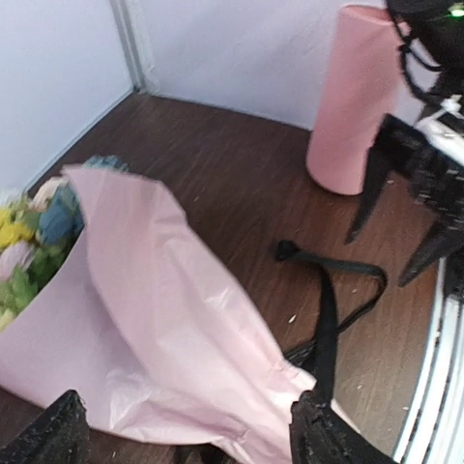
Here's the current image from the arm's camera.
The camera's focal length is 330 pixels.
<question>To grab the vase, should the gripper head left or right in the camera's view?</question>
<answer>Right</answer>
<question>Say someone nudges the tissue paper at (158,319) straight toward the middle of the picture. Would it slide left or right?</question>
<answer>Right</answer>
